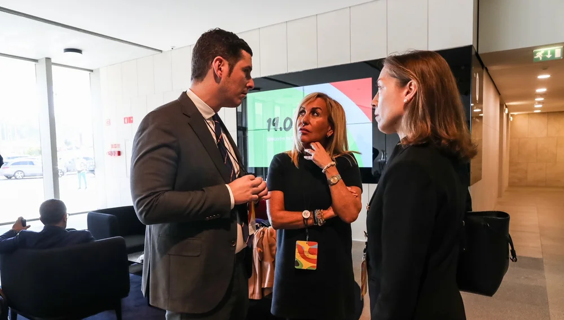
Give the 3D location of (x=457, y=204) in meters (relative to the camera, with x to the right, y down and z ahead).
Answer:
(0.49, 0.12, 0.94)

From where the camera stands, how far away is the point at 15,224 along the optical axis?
250 centimetres

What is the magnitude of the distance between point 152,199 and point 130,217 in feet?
12.5

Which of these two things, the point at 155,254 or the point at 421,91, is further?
the point at 155,254

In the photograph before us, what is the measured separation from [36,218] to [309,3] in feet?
22.4

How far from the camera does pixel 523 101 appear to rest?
31.9 ft

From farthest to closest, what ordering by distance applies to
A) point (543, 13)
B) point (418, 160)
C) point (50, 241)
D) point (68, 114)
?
point (68, 114), point (543, 13), point (50, 241), point (418, 160)

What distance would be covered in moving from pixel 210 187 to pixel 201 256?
0.79 feet

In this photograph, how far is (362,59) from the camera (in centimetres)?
455

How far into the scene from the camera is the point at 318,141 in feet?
5.86

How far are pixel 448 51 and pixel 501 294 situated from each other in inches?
106

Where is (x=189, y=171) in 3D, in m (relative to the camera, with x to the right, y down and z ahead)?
(-0.32, 0.04, 1.16)

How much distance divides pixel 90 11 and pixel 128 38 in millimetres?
1170

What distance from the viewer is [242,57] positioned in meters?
1.37

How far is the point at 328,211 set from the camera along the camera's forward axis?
1.60m

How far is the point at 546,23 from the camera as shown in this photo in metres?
3.99

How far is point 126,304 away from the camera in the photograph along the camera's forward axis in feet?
10.5

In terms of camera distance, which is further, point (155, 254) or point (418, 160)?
point (155, 254)

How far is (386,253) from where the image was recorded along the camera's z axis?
36.1 inches

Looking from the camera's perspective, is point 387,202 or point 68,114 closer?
point 387,202

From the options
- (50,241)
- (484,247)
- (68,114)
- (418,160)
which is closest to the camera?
(418,160)

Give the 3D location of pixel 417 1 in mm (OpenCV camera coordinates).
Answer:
(1656, -1943, 4125)

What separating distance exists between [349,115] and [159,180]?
389cm
